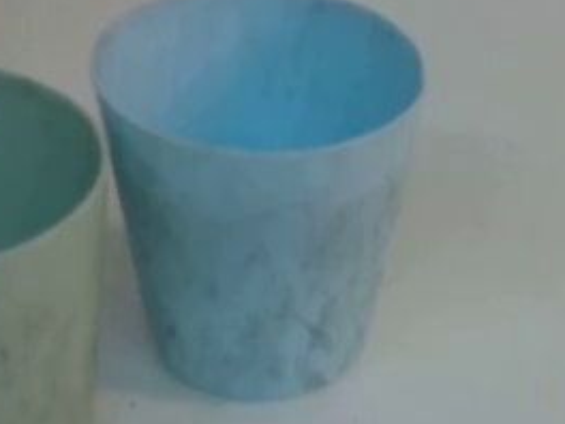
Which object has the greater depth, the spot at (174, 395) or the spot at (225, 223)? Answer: spot at (174, 395)
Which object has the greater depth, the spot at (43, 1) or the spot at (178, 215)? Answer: spot at (43, 1)
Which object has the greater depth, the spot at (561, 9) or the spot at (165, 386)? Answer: spot at (561, 9)
